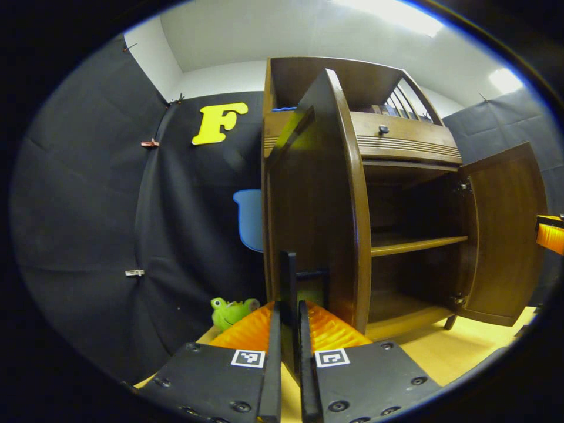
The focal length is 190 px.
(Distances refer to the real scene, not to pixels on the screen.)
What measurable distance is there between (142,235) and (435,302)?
125.3 cm

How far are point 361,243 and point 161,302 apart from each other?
99.5cm

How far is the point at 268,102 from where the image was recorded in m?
0.44

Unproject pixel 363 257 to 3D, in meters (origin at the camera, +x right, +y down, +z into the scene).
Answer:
(0.051, 0.033, 0.108)

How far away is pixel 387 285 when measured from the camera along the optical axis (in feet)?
2.30

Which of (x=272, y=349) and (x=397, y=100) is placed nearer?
(x=272, y=349)

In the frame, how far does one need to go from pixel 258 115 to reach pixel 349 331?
1.05 metres

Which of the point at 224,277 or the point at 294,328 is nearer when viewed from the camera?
the point at 294,328

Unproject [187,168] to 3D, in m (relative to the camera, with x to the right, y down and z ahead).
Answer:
(-0.456, -0.235, 0.801)

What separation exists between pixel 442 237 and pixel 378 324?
0.36m

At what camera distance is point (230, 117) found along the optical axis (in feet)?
2.81

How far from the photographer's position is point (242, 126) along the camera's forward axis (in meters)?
0.86

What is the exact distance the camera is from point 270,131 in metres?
0.40

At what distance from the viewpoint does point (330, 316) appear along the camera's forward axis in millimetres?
99

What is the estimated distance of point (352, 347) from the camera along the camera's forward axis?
0.195 ft

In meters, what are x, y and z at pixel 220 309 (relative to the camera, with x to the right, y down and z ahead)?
(-0.176, 0.310, 0.442)

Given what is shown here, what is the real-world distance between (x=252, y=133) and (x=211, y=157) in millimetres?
244

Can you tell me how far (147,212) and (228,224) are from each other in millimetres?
417

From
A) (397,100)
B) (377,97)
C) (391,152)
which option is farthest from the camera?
(377,97)

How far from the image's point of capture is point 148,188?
29.25 inches

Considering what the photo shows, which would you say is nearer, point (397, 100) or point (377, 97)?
point (397, 100)

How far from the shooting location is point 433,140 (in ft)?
1.18

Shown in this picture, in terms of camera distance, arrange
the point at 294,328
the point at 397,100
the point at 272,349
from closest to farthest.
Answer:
the point at 272,349 < the point at 294,328 < the point at 397,100
